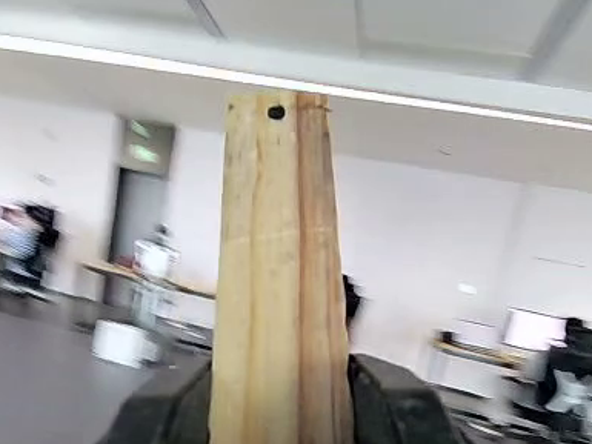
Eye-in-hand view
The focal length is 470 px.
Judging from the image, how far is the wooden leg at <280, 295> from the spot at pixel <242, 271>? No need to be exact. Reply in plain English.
Estimated: 0.01 m.

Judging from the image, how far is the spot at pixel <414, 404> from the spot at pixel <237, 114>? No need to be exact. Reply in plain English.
Estimated: 0.08 m.

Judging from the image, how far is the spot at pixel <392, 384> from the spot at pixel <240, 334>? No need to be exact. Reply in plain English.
Estimated: 0.03 m.

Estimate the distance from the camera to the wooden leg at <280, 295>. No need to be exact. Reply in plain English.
It's roughly 0.09 m from the lens.

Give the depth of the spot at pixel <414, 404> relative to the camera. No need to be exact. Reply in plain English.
I'd say 0.07 m.

